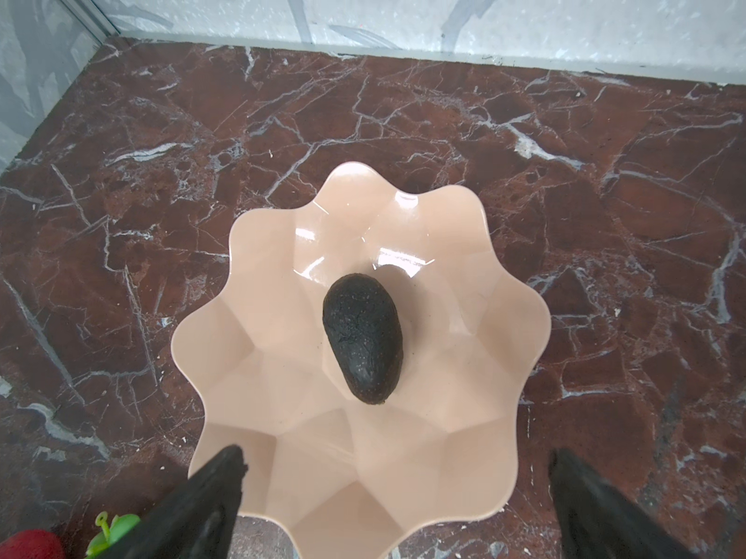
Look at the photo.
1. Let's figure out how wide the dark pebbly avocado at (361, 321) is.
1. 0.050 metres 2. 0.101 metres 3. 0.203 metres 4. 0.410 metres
1.
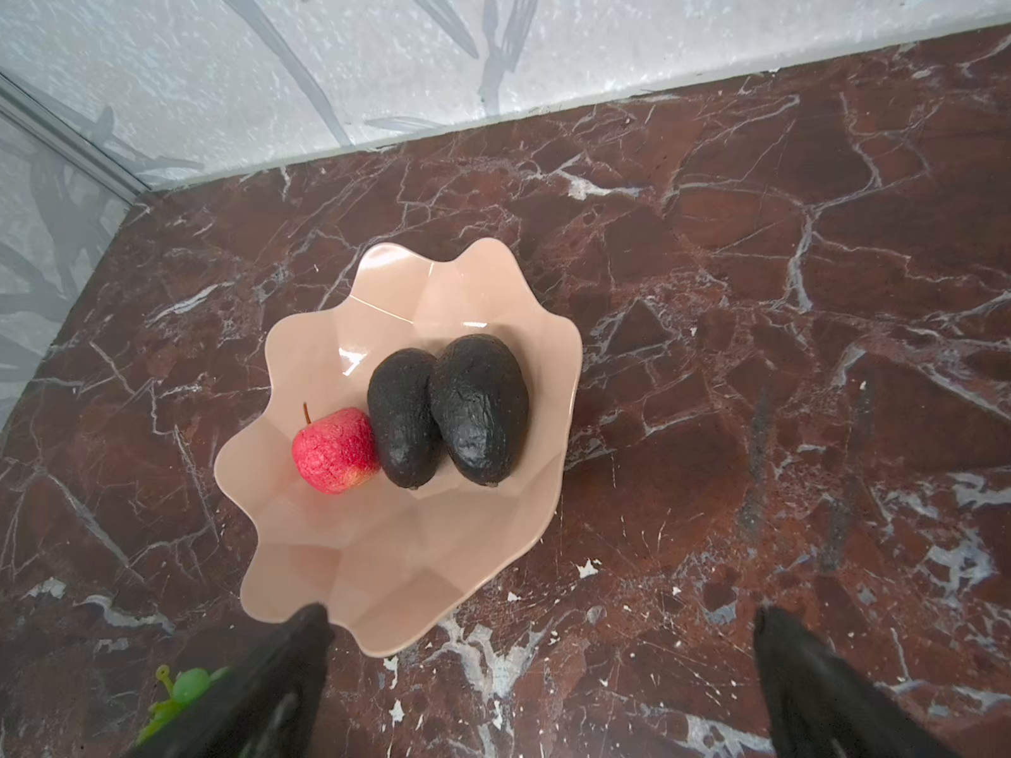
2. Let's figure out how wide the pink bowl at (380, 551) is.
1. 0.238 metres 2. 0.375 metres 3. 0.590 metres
1.
